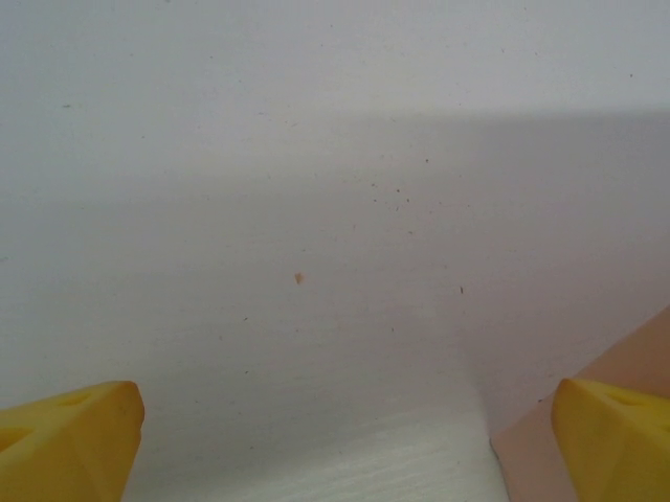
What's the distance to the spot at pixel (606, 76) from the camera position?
approximately 20.7 cm
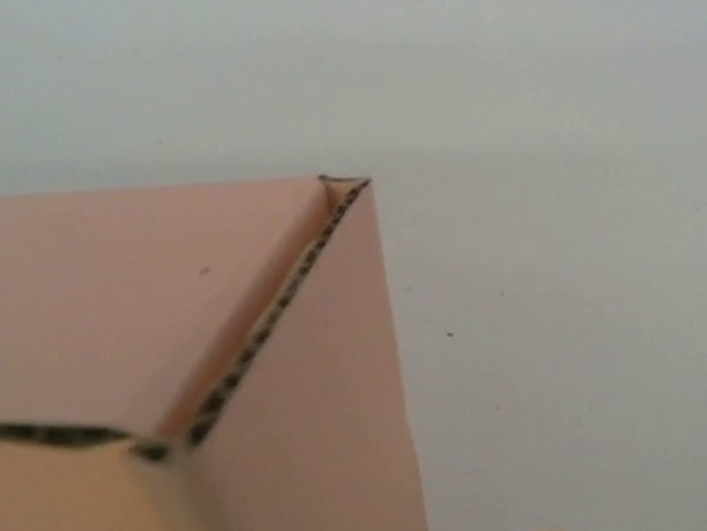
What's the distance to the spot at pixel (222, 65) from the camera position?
approximately 28.2 cm
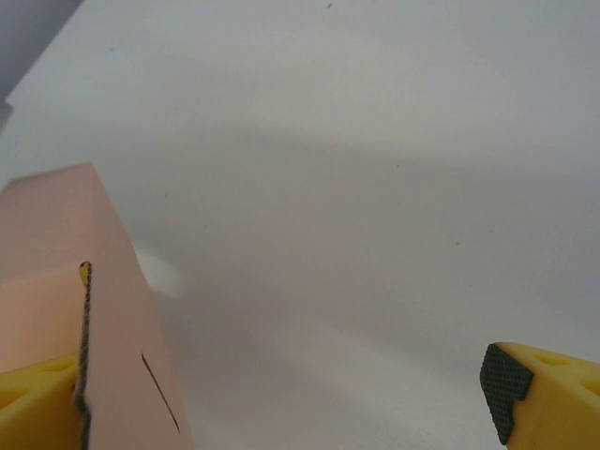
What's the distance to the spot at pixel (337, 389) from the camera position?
approximately 22.4 cm
